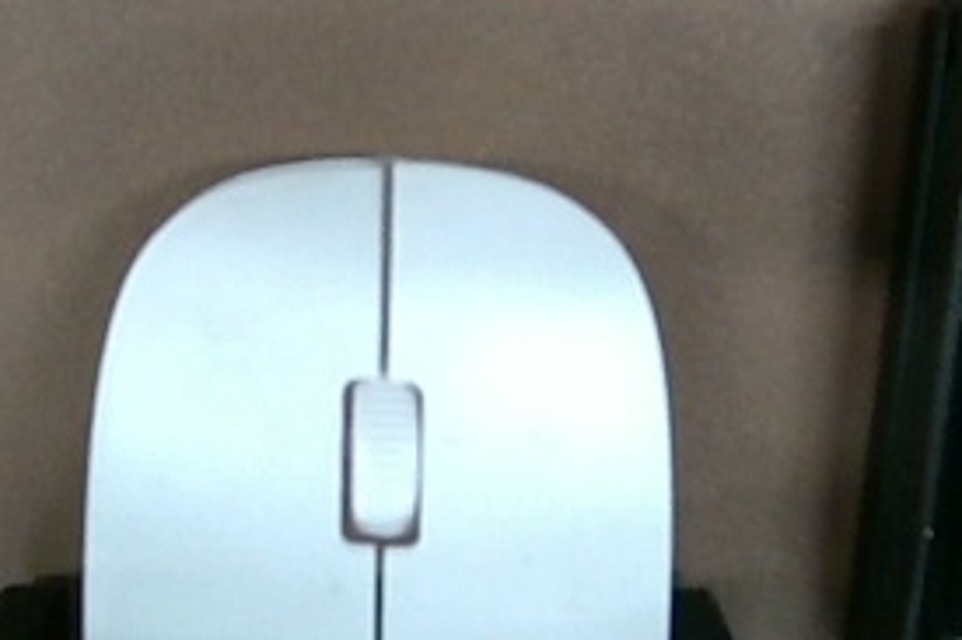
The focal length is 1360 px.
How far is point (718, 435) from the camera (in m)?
0.149
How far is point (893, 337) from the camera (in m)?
0.143
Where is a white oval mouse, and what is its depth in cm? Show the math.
Position in the image: (379, 557)
Edge pixels: (85, 584), (669, 584)
Span in the image = 669 - 85 = 584 px
Physical span ≈ 5.5 cm
Depth = focal length * physical span / span in the image = 1360 * 5.5 / 584 = 12.8 cm
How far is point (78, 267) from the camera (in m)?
0.144
